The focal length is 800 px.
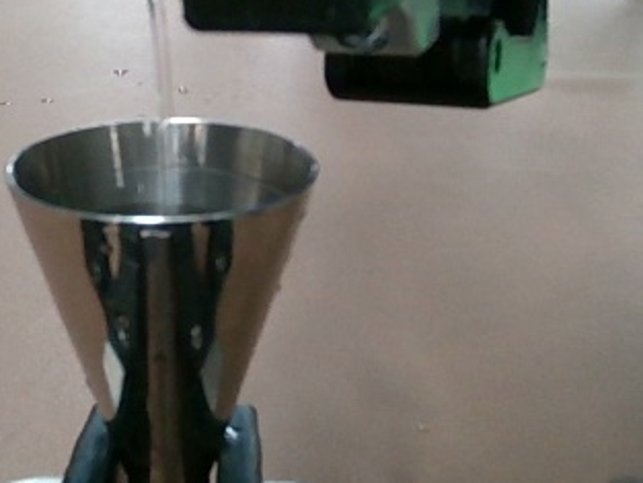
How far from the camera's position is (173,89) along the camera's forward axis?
626mm

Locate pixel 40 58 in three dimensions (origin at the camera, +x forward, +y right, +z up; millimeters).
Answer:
(662, -245, 159)

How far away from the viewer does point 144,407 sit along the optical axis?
11.4 cm

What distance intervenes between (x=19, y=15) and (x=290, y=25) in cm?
74.2

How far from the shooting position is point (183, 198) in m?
0.13

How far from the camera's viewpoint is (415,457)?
0.982 feet

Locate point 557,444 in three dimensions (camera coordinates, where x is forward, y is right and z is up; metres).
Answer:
(0.317, 0.087, -0.075)

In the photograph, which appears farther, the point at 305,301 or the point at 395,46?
the point at 305,301

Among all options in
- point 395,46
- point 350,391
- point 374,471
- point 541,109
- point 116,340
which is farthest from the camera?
point 541,109

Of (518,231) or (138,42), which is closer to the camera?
(518,231)

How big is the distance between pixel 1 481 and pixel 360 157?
0.34m

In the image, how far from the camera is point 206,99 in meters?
0.61

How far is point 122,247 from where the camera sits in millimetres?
99

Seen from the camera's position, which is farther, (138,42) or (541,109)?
(138,42)

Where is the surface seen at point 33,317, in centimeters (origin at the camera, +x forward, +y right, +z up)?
(33.9, -12.6, -3.3)

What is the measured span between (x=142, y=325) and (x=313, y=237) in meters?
0.33

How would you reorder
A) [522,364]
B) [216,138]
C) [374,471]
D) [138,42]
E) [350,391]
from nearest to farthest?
[216,138]
[374,471]
[350,391]
[522,364]
[138,42]

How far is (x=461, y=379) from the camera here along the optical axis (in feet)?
1.13

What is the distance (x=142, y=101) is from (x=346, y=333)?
12.32 inches

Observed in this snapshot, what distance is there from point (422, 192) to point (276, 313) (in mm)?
172

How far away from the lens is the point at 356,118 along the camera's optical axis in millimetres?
613

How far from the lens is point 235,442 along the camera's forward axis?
0.15 metres

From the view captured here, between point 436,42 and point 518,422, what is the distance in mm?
187
